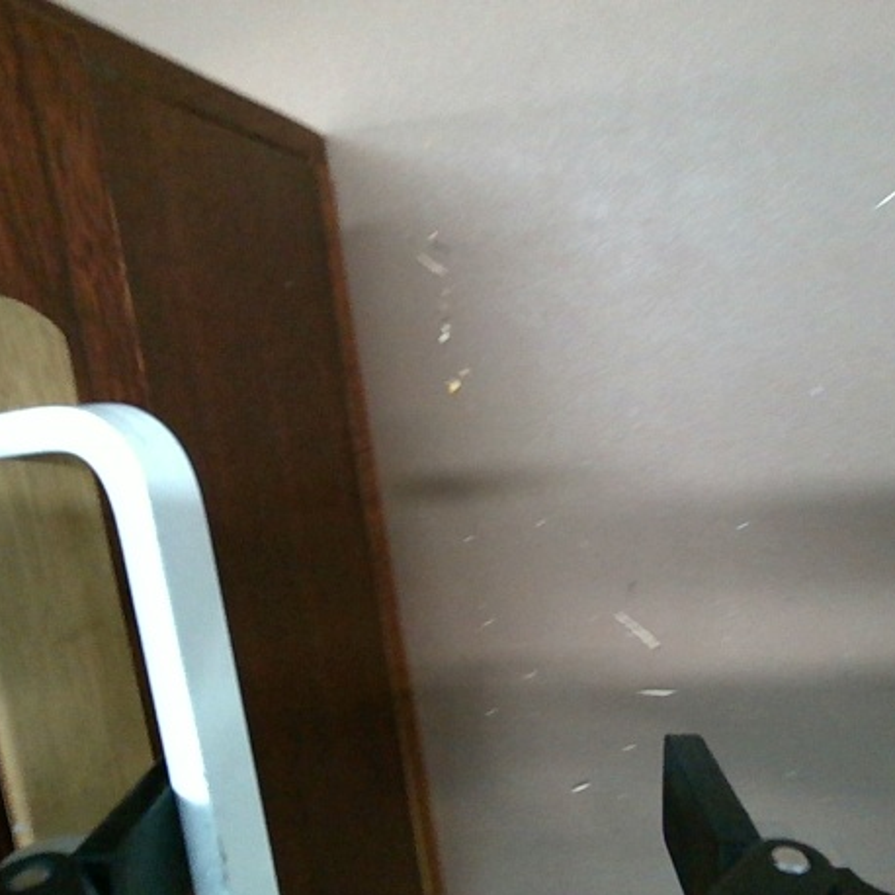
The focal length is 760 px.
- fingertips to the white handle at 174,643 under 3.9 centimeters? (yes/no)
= no
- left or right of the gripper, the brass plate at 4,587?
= left
